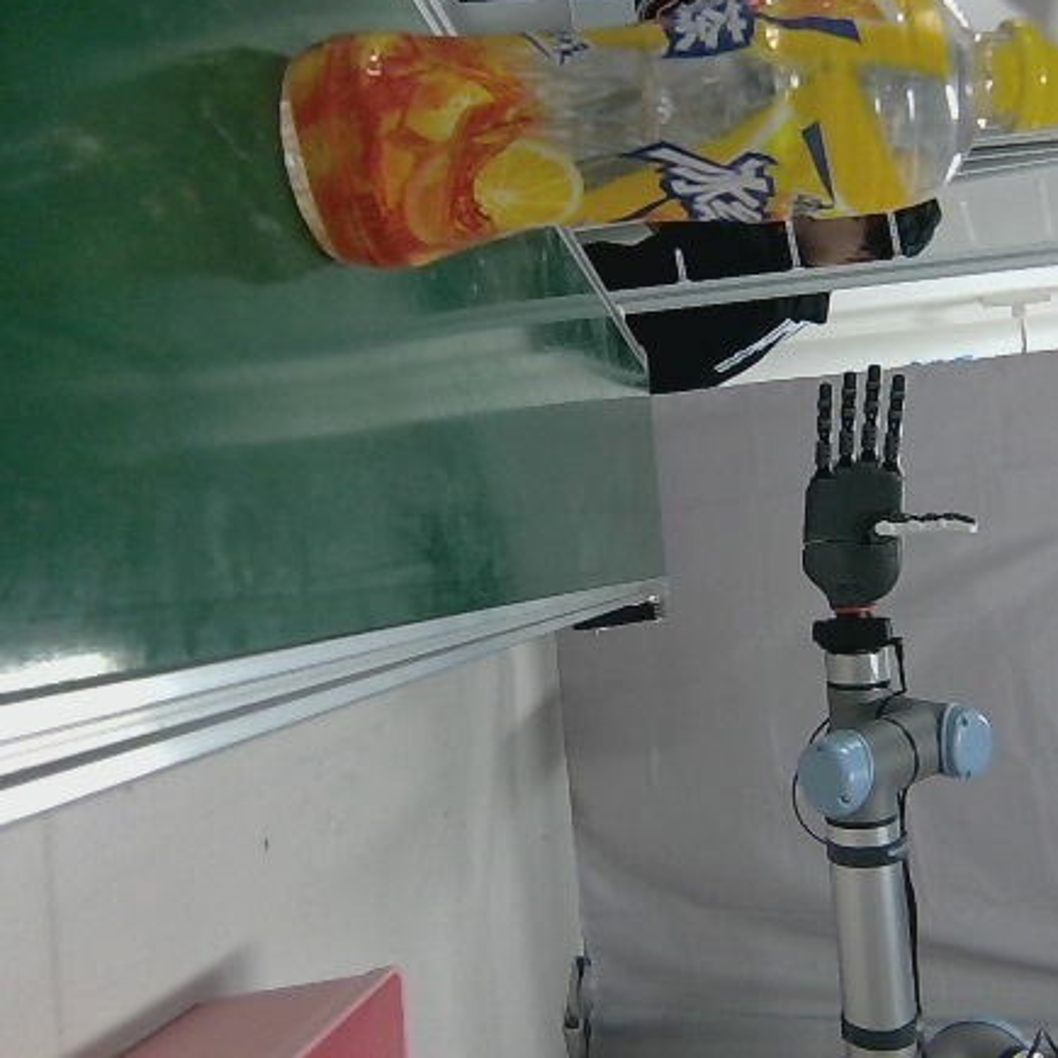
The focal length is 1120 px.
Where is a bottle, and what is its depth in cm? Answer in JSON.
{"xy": [835, 96], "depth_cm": 32.6}
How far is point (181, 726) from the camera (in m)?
0.23
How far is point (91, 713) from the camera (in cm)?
19.6
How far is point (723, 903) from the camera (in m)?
1.60
